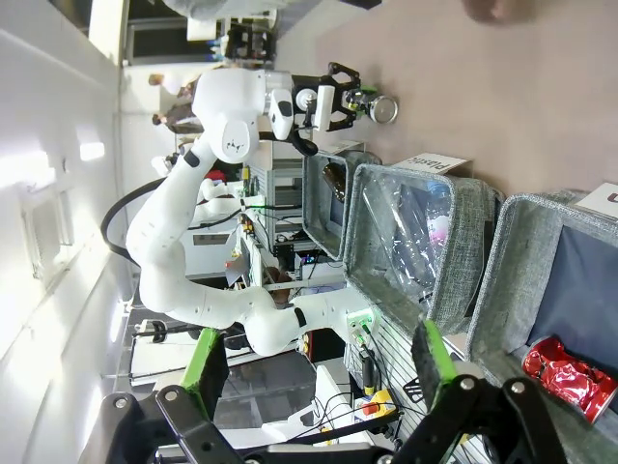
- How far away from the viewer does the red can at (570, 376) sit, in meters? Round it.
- 0.27 meters.
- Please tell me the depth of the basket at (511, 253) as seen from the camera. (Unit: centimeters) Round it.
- 35 centimeters.
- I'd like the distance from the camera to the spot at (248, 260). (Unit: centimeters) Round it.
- 288 centimeters.
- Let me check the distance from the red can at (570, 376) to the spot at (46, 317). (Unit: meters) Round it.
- 2.97 meters.
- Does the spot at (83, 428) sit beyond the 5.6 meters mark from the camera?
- No.
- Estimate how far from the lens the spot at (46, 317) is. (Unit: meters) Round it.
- 2.11 meters.
